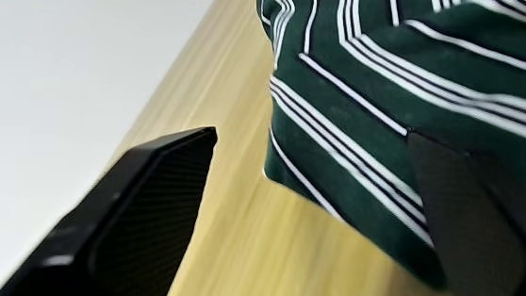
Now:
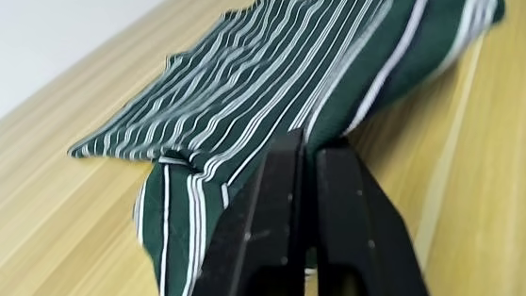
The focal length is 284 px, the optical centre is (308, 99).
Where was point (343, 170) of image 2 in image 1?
on the gripper
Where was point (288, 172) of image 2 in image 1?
on the gripper
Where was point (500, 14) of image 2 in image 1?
out of view
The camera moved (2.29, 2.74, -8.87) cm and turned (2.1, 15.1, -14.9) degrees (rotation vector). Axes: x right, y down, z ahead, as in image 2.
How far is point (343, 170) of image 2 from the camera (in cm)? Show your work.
In image 1: it moves with the camera, so can't triangulate
Depth ~ 7.0 cm
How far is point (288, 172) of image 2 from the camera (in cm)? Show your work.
In image 1: it moves with the camera, so can't triangulate
Depth ~ 7.0 cm
